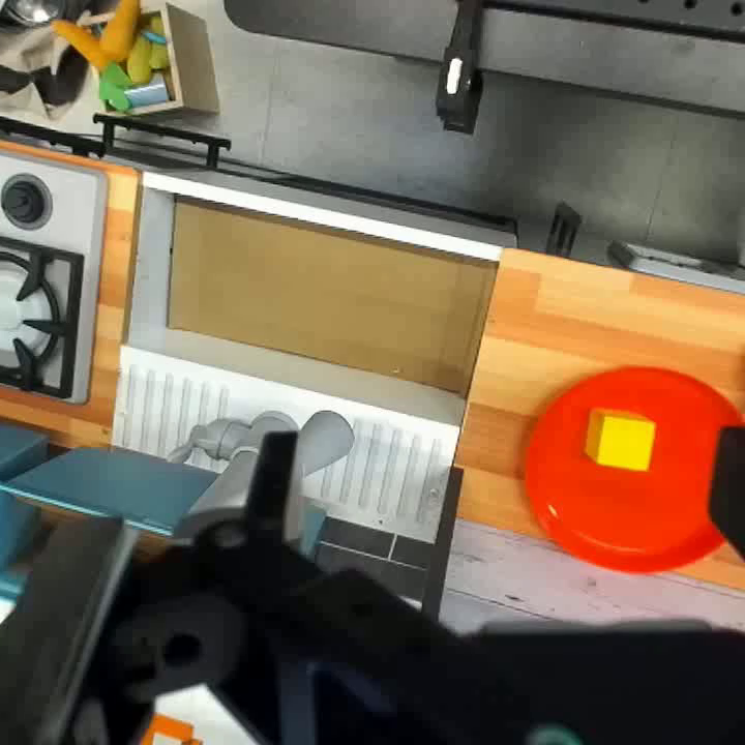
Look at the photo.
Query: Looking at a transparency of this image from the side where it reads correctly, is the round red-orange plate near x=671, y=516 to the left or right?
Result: right
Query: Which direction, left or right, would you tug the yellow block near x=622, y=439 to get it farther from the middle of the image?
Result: right
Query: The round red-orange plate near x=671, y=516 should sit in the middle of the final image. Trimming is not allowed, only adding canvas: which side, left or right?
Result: right
